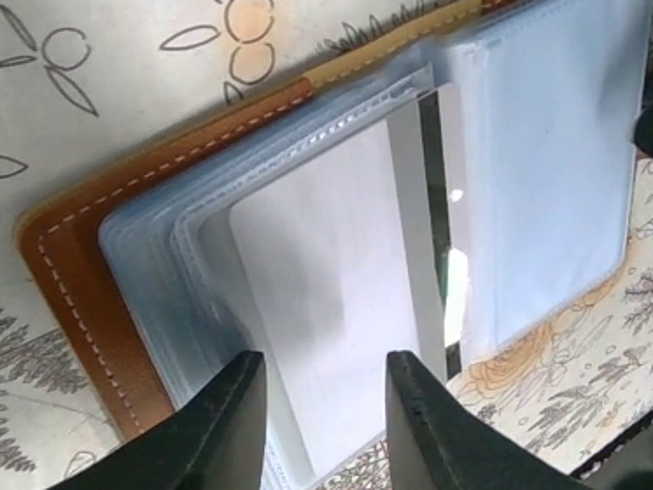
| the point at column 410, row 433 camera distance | 104 mm. |
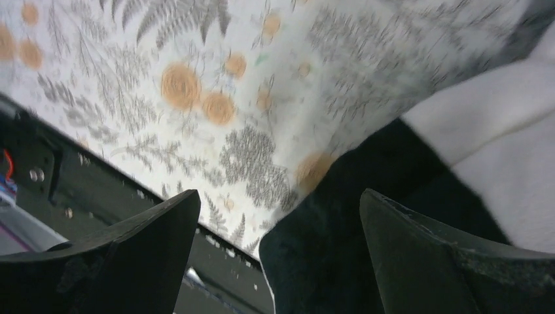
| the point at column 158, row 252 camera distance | 101 mm. |
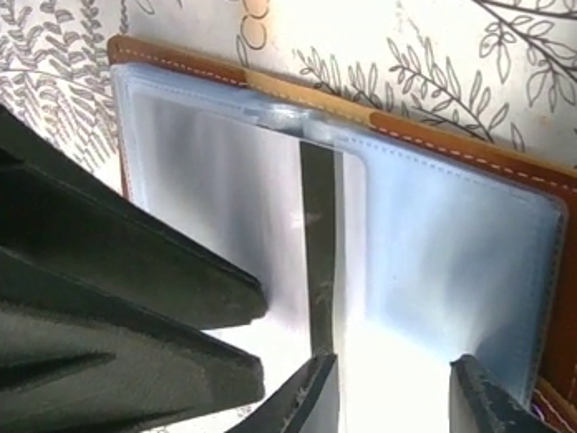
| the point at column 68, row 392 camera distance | 160 mm. |
